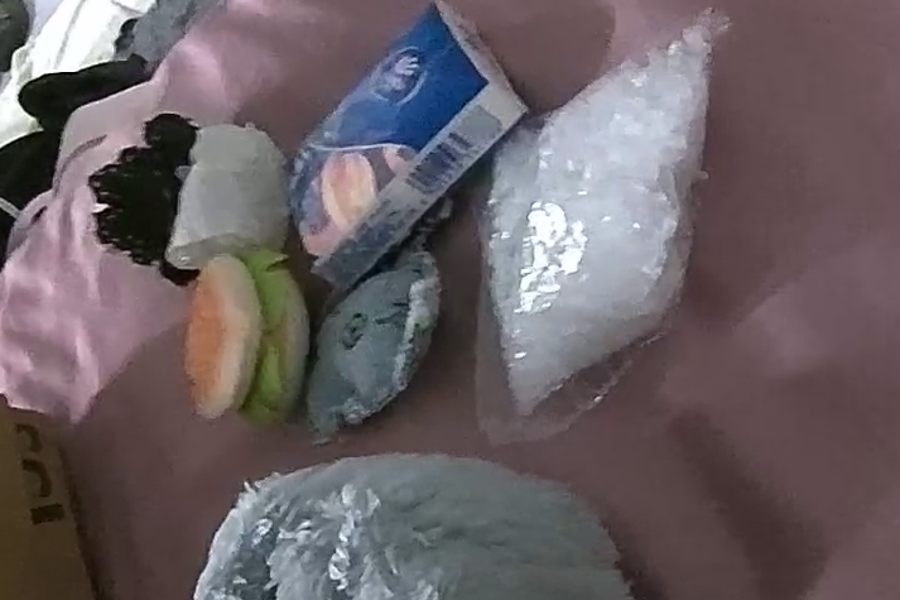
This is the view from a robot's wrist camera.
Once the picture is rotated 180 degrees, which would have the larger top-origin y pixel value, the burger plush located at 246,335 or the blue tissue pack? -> the blue tissue pack
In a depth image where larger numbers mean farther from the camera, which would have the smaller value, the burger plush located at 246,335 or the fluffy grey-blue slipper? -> the fluffy grey-blue slipper
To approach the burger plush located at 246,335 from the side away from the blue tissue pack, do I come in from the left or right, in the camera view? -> left
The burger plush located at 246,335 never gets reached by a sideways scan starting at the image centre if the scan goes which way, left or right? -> right
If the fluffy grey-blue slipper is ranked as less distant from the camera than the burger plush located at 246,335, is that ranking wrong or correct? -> correct
